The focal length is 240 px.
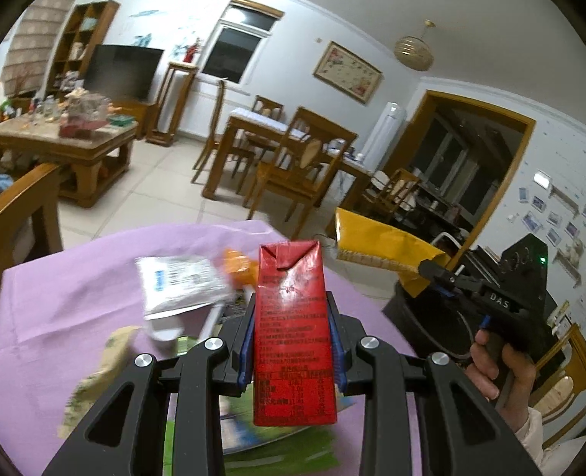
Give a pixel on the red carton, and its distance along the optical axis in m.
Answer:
[294,331], 0.091 m

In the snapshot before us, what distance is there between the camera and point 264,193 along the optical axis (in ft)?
8.612

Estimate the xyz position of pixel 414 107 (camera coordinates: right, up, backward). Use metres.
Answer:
(2.127, 2.304, -3.257)

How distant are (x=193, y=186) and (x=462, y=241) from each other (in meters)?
4.100

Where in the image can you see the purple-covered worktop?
(87, 277)

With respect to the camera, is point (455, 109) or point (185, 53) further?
point (455, 109)

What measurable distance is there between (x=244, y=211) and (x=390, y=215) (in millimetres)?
1886

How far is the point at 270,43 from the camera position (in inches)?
102.40

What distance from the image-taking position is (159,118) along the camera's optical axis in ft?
8.523

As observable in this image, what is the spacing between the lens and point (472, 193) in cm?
415.3

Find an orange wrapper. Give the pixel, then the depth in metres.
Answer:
[240, 269], 0.272 metres

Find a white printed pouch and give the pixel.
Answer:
[179, 283]

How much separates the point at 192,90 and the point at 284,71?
4.515ft

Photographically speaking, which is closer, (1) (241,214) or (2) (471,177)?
(1) (241,214)

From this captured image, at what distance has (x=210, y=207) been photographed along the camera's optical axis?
1.871 metres

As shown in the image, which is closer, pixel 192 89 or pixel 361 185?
pixel 361 185

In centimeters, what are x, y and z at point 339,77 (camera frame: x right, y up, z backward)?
(74.1, 256.3, -306.3)

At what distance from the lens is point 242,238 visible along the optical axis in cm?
36.9

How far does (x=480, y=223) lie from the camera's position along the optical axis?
2.022 metres

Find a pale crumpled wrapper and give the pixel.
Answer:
[102,369]

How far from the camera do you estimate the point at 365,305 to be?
0.366 m

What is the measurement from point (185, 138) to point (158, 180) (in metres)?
1.536
